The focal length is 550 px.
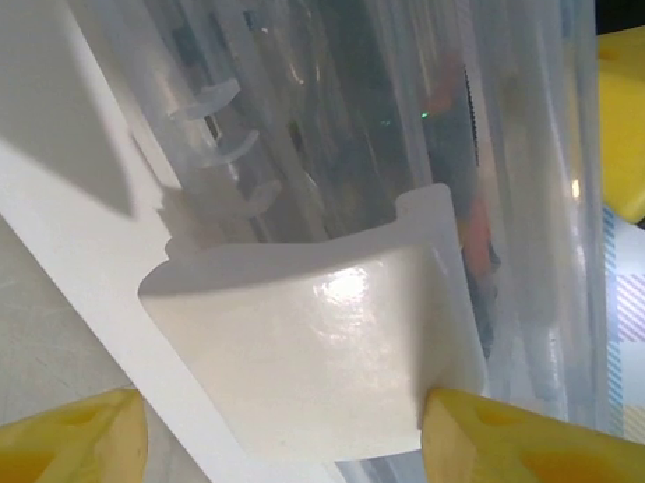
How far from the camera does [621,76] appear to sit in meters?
0.107

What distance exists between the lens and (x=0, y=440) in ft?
0.228

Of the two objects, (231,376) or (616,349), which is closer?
(231,376)

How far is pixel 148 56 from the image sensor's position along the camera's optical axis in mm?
76

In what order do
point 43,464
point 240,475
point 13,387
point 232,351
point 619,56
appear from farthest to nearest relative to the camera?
point 240,475, point 13,387, point 619,56, point 232,351, point 43,464

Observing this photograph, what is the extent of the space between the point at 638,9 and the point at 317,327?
0.661ft

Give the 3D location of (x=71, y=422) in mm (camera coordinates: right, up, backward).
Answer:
(-36, -26, -76)

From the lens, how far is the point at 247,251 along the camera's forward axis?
0.088m

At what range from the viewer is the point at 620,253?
0.676 meters

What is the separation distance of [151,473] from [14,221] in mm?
96

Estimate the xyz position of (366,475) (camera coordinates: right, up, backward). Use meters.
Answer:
(0.011, -0.061, -0.148)

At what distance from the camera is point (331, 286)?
8.1cm

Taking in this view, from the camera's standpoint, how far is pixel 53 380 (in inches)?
5.58

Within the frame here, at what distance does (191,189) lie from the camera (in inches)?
3.44

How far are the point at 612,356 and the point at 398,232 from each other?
0.742m

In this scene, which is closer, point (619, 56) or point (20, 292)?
point (619, 56)

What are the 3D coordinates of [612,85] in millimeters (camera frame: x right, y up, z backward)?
(56, 30, -108)

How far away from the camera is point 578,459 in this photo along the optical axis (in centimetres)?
7.4

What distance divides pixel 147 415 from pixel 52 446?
4.39 inches

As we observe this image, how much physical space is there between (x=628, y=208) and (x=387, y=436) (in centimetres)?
7.0

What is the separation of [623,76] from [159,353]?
0.411ft

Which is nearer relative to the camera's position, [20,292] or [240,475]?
[20,292]

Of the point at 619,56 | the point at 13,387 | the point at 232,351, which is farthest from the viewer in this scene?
the point at 13,387
